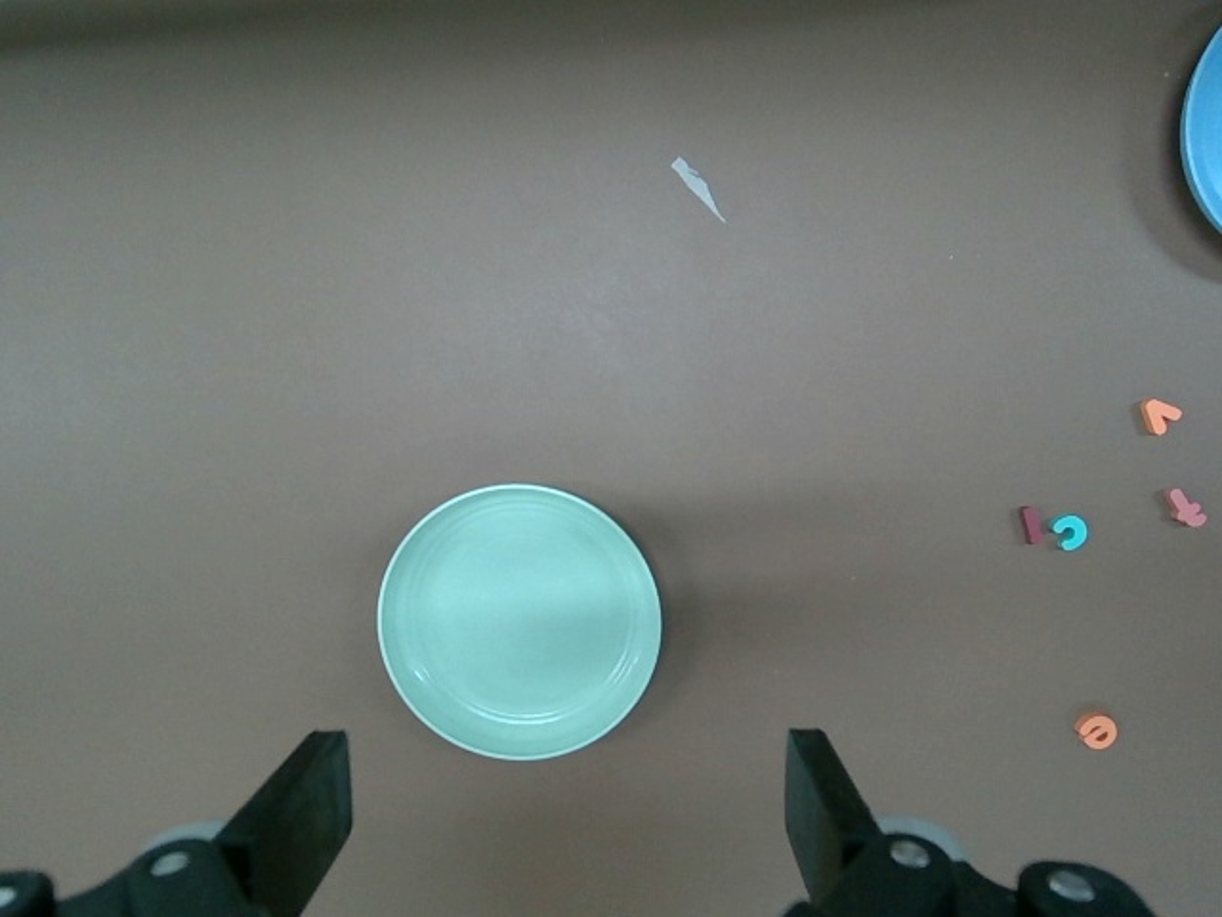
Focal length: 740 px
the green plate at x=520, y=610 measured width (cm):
19.6
